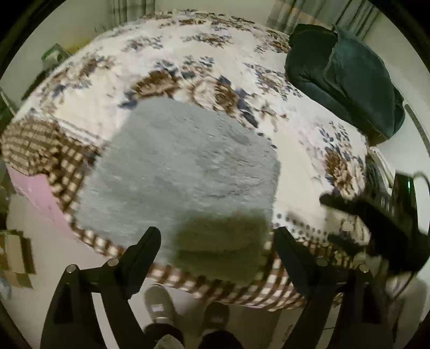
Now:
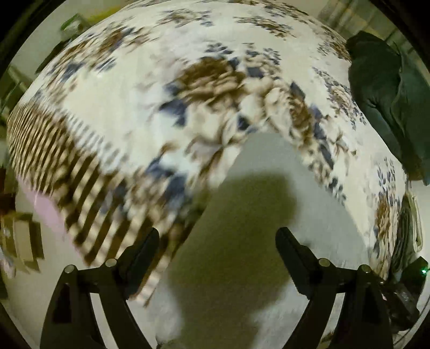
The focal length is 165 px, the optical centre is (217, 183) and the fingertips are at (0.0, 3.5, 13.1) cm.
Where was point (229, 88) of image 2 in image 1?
[168, 87]
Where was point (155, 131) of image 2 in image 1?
[117, 120]
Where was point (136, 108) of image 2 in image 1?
[104, 108]
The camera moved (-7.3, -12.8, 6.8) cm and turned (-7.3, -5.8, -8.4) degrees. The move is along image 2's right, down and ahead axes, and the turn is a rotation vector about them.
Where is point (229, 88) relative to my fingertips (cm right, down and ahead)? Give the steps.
Same point in image 1: (168, 87)
Lens distortion: too large to triangulate
Estimated depth ≈ 25.6 cm
Right of the camera ≈ 2.2 cm
Down from the camera ≈ -16.8 cm
From the fingertips = (right, down, depth) - fingertips = (2.2, -16.8, 25.6) - (0.0, 3.5, 13.1) = (2.2, -20.3, 12.5) cm
Is that point where the fingertips would close? no
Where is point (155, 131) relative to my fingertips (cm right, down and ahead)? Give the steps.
Same point in image 1: (117, 120)
Lens distortion: too large to triangulate
Estimated depth ≈ 21.7 cm
Right of the camera ≈ -9.0 cm
Down from the camera ≈ -7.5 cm
From the fingertips = (right, down, depth) - fingertips = (-9.0, -7.5, 21.7) - (0.0, 3.5, 13.1) = (-9.0, -11.0, 8.6) cm
Is that point where the fingertips would close? no
